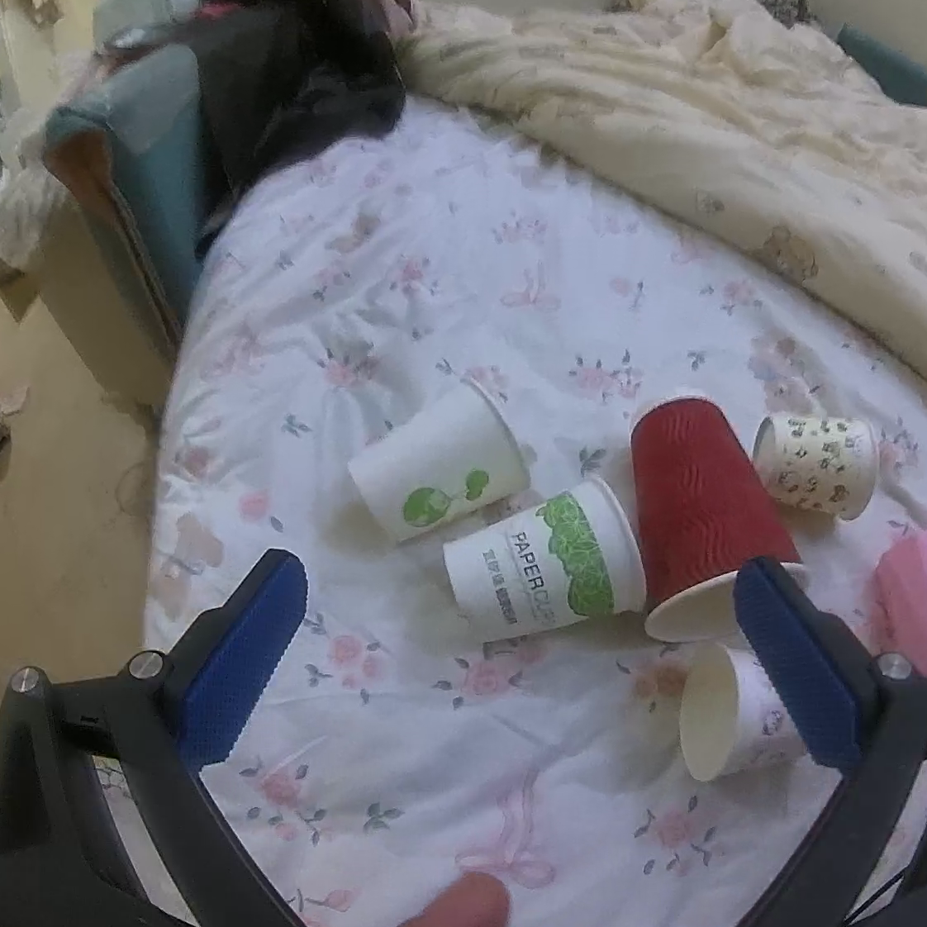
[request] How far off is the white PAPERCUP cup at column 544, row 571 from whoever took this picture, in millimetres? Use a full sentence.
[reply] The camera is separated from the white PAPERCUP cup at column 544, row 571 by 217 mm.
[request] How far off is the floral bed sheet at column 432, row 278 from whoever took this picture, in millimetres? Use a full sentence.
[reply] The camera is separated from the floral bed sheet at column 432, row 278 by 415 mm.
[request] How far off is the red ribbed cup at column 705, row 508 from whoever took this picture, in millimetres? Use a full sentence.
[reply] The camera is separated from the red ribbed cup at column 705, row 508 by 229 mm.
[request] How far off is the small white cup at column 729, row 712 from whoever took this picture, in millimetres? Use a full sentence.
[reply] The camera is separated from the small white cup at column 729, row 712 by 181 mm.
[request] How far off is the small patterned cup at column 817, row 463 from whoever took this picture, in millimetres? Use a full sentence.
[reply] The camera is separated from the small patterned cup at column 817, row 463 by 271 mm.
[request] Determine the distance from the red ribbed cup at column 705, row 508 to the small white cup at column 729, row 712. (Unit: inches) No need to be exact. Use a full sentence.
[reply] As the crow flies, the red ribbed cup at column 705, row 508 to the small white cup at column 729, row 712 is 4 in.
